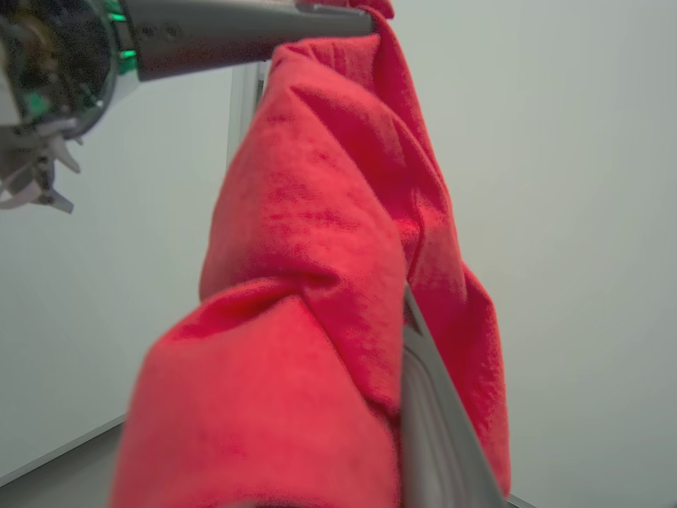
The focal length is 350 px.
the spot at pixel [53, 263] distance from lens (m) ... 0.54
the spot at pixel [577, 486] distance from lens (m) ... 0.53
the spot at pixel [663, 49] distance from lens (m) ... 0.45
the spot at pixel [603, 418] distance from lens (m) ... 0.51
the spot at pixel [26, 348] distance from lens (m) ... 0.52
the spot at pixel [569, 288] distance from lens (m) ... 0.53
